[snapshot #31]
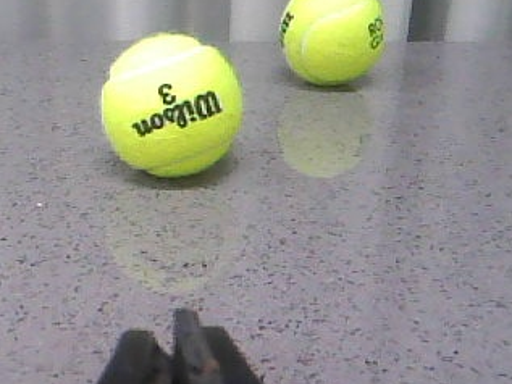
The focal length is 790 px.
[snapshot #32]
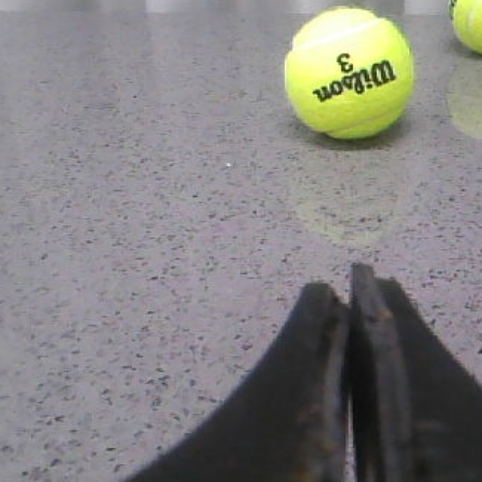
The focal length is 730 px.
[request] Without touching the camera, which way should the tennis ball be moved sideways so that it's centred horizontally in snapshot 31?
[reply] right
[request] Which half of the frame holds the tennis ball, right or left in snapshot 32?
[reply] right
